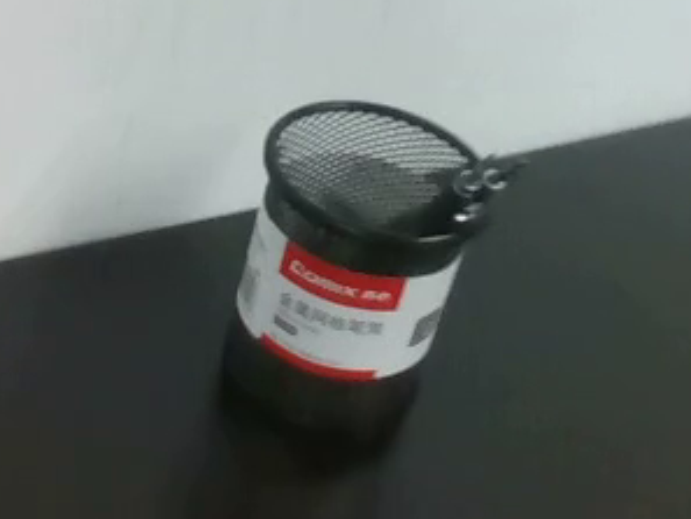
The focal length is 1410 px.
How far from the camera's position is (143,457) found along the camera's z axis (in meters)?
0.515

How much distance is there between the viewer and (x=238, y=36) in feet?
1.895

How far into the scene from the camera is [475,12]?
650 millimetres

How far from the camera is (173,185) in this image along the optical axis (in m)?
0.609

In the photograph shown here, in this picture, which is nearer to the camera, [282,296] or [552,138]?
[282,296]

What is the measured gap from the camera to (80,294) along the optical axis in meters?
0.579

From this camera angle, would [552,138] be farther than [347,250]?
Yes

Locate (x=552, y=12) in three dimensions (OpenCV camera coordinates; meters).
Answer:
(0.101, -0.120, 0.679)

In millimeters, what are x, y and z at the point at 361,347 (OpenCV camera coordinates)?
(6, 33, 530)

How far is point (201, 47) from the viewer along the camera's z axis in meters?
0.570

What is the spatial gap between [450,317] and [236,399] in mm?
113

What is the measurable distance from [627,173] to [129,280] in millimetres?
287

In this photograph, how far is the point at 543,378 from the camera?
23.46 inches

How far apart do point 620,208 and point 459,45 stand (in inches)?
5.01

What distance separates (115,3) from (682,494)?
0.291m

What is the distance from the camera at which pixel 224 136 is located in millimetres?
608

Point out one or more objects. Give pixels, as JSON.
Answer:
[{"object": "mesh cup", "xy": [352, 275]}]
